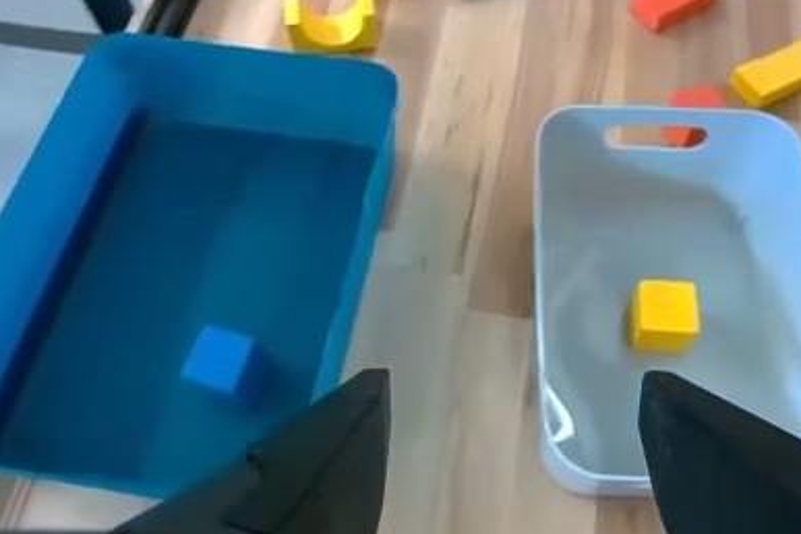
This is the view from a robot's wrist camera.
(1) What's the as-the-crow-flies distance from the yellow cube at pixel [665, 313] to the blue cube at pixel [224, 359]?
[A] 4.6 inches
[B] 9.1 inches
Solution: B
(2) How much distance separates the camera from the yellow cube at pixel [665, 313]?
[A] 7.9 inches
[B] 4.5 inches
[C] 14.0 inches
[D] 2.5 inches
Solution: C
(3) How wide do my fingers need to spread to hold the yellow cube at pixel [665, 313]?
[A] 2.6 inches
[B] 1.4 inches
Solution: B
